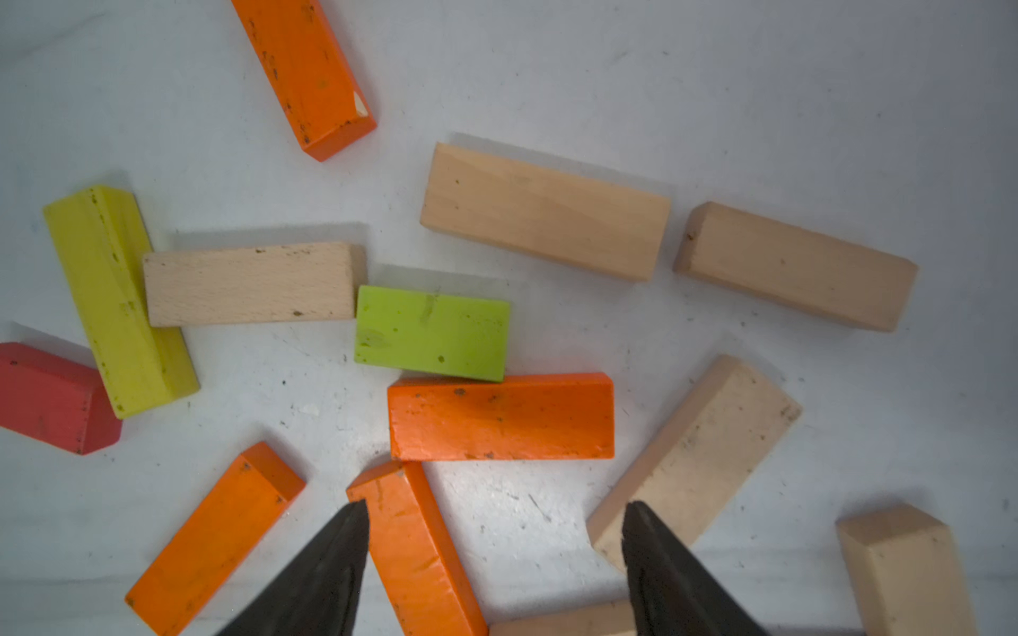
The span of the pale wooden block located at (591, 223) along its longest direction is 90 millimeters.
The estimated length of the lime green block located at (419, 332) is 60 millimeters.
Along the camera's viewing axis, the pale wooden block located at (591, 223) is 133 millimeters out.
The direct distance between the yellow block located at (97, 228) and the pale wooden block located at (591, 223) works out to 203 millimeters.
